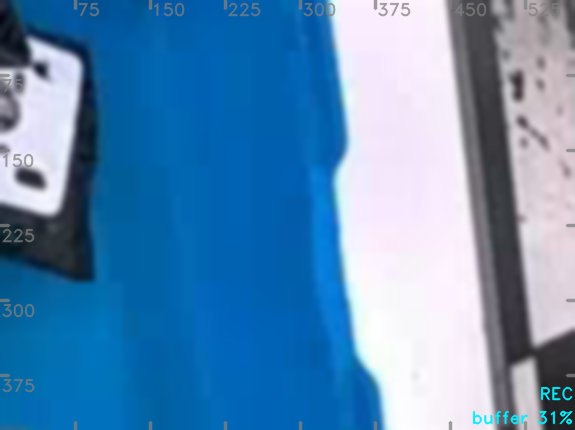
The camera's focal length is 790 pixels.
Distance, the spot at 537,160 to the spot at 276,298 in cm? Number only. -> 175.4
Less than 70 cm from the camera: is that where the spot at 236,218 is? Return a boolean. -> true
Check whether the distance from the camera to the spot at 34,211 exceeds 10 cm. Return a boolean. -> true
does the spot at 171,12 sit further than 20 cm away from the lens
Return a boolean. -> true
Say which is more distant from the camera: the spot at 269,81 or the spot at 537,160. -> spot at 537,160
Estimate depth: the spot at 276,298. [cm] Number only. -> 30.5
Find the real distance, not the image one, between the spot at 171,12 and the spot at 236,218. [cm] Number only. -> 9.4
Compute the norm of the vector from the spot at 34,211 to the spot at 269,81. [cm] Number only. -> 10.3
